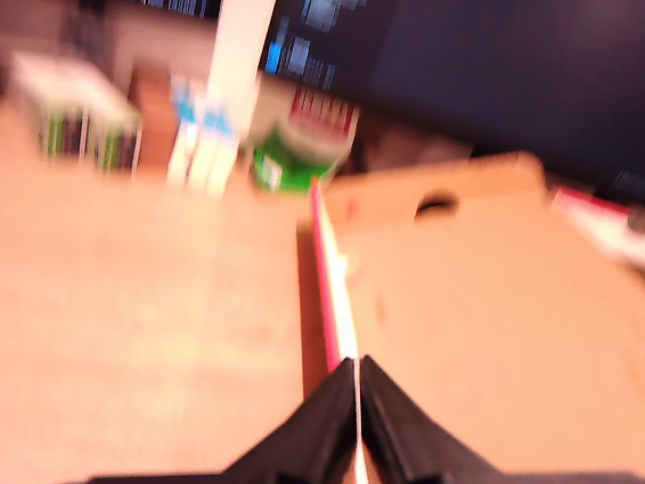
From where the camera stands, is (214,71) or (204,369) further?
(214,71)

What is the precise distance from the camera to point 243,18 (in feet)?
1.82

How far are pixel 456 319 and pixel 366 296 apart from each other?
0.07m

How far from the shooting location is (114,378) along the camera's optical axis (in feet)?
0.93

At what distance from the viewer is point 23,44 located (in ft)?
1.63

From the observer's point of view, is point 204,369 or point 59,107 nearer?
point 204,369

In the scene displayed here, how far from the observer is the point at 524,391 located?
0.29 meters

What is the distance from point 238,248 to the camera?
42.4cm

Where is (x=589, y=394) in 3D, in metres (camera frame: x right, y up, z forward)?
(0.150, -0.086, 0.281)

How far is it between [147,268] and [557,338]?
27.8cm

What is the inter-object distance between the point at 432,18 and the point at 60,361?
1.267ft

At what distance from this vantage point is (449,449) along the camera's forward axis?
83mm

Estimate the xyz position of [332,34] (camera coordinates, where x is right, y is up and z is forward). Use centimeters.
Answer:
(0.9, 18.0, 45.7)

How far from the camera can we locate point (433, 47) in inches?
18.13

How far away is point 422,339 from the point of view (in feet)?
1.08

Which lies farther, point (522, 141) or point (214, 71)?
point (214, 71)

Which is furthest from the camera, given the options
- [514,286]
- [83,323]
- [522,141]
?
[522,141]

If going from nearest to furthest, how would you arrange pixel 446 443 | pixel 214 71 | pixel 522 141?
1. pixel 446 443
2. pixel 522 141
3. pixel 214 71

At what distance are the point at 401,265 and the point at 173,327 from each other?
0.571ft

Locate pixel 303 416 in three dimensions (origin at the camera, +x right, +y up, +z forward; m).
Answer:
(-0.004, -0.033, 0.097)

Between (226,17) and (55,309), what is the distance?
36.9 cm

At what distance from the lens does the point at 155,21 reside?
55.2cm

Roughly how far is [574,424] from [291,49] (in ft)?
1.21
